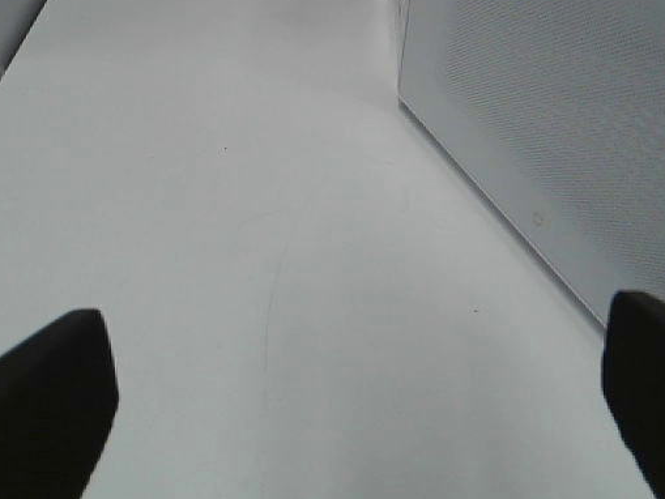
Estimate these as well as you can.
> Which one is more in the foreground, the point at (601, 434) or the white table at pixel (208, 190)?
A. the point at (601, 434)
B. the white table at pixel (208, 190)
A. the point at (601, 434)
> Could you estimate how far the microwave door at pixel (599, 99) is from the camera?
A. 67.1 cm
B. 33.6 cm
B. 33.6 cm
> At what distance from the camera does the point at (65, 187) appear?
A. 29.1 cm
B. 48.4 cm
B. 48.4 cm
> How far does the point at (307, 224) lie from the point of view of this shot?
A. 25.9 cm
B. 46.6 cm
B. 46.6 cm
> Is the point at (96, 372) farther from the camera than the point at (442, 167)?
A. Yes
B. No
B. No
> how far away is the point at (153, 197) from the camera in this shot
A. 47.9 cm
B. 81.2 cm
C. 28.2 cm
A. 47.9 cm
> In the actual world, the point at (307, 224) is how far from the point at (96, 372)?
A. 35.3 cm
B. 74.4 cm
A. 35.3 cm
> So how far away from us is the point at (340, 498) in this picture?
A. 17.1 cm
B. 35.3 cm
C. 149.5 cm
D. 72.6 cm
B. 35.3 cm
